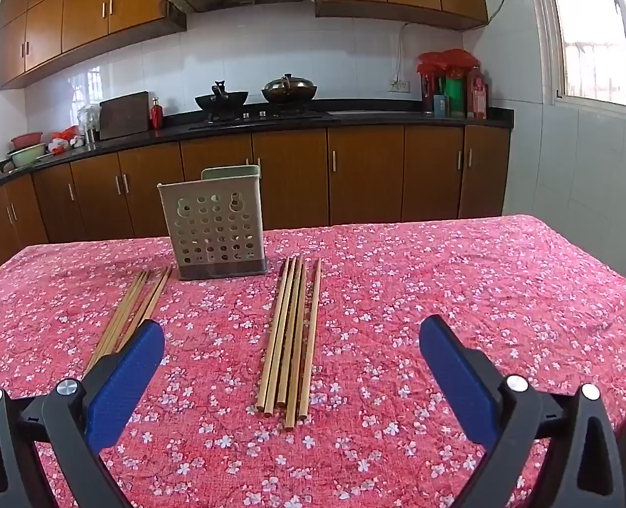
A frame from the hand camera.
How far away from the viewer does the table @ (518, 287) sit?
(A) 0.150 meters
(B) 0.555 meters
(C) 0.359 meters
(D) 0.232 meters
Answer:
C
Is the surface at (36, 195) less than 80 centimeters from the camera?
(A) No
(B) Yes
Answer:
A
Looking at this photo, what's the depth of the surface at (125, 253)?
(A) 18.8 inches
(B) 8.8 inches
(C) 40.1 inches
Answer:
A
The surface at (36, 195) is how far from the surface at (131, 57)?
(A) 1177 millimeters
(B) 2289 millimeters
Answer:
A
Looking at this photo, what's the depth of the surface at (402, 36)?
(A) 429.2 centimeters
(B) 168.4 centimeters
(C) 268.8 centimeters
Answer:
B
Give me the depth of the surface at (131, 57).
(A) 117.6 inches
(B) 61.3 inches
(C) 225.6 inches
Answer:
B
